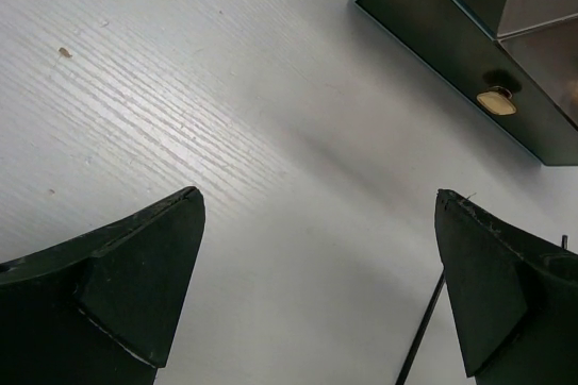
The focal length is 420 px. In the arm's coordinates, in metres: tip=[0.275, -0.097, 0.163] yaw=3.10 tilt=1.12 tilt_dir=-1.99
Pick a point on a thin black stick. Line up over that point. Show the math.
Thin black stick: at (406, 370)
Going straight down, the gripper lands at: (183, 198)
Offset right in the image ~ 0.197 m
Offset up in the image ~ -0.151 m
Image right, in the arm's axes = (cos(yaw), sin(yaw)) = (cos(3.10), sin(3.10)) = (-0.999, 0.042)
Image up, in the arm's axes = (-sin(yaw), cos(yaw)) = (-0.042, -0.999)
Move = offset right * image right + offset up * image up = 0.197 * (-0.999, 0.042) + (-0.151) * (-0.042, -0.999) = (-0.190, 0.159) m
Target = tip + move = (0.275, -0.097) + (-0.190, 0.159) = (0.085, 0.062) m
Distance to move = sqrt((-0.190)**2 + 0.159**2) = 0.248 m
Lined up before the move (within 0.02 m)? 0.248 >= 0.02, so no
